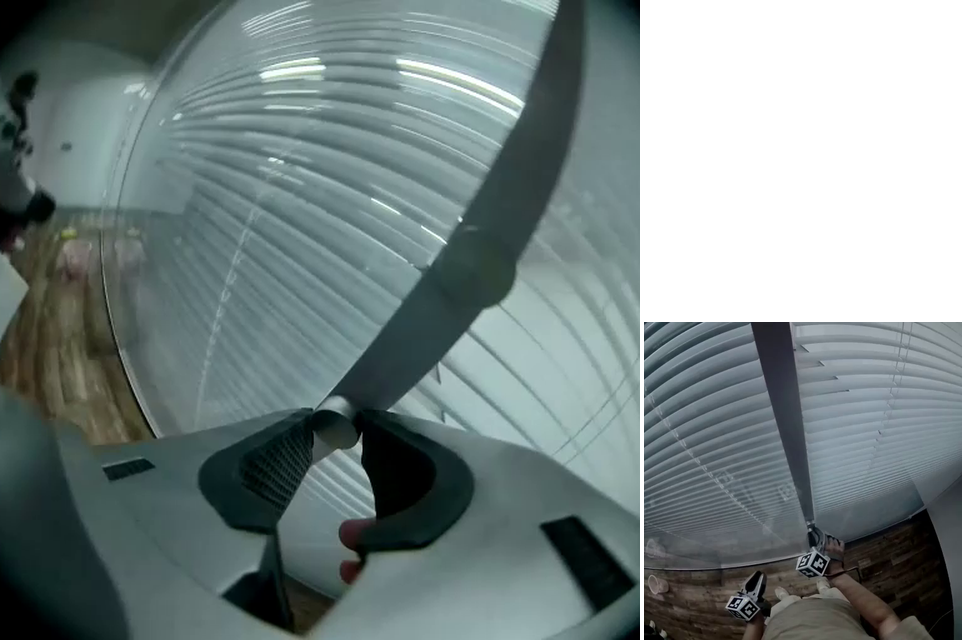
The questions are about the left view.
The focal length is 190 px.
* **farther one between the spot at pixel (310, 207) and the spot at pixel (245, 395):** The spot at pixel (245, 395)
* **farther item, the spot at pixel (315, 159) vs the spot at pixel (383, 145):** The spot at pixel (315, 159)
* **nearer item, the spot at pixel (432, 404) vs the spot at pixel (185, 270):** The spot at pixel (432, 404)
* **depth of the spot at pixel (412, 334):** 95 millimeters
